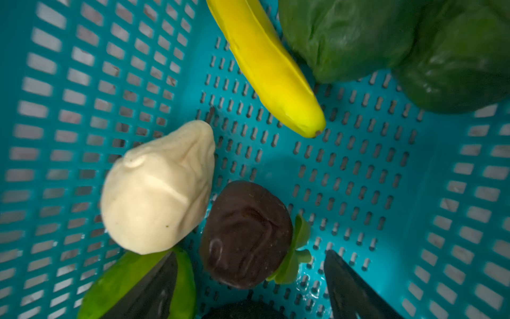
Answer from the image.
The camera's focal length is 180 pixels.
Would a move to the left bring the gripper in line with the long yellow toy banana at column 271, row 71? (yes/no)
No.

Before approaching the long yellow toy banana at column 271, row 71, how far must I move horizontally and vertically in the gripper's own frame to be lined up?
Right by 1.5 centimeters and up by 8.2 centimeters.

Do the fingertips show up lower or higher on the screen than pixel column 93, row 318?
Higher.

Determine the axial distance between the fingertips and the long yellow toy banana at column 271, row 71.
6.2 centimeters.

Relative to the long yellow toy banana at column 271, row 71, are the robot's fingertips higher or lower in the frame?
Lower.

